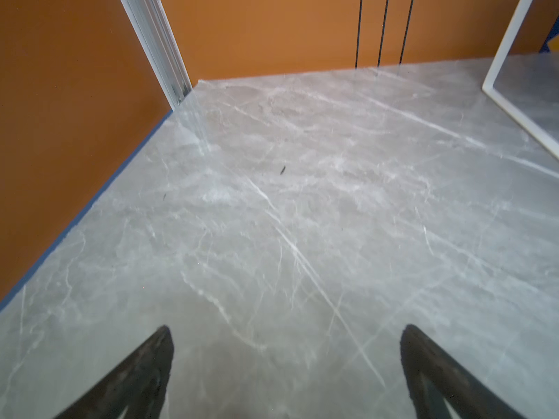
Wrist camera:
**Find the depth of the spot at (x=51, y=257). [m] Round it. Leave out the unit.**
0.22

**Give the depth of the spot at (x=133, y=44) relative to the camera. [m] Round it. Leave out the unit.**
0.38

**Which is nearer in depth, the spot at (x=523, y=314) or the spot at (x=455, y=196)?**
spot at (x=523, y=314)

